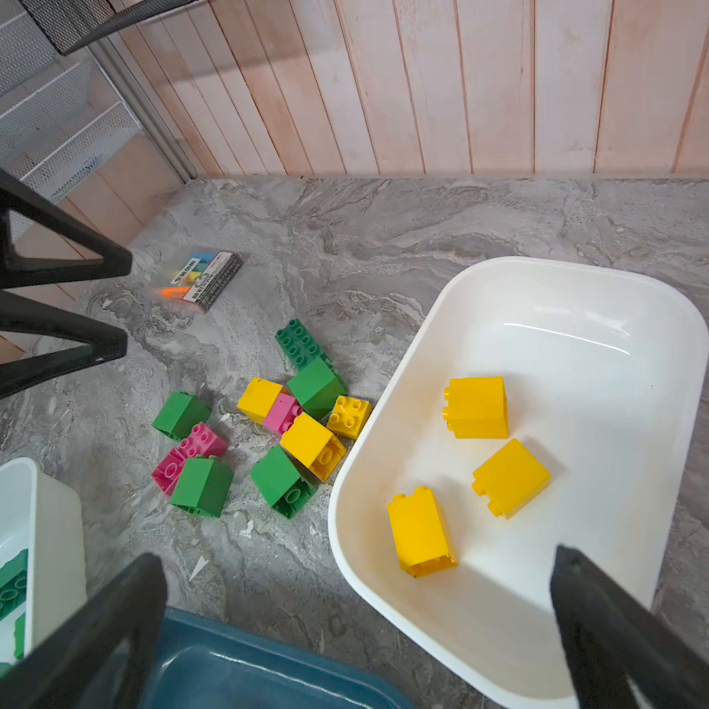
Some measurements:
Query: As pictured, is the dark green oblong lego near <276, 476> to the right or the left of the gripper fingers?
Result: left
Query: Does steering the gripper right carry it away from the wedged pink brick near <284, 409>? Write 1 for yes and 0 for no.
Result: 1
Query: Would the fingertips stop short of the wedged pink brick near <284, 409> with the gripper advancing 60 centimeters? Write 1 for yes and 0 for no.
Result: 0
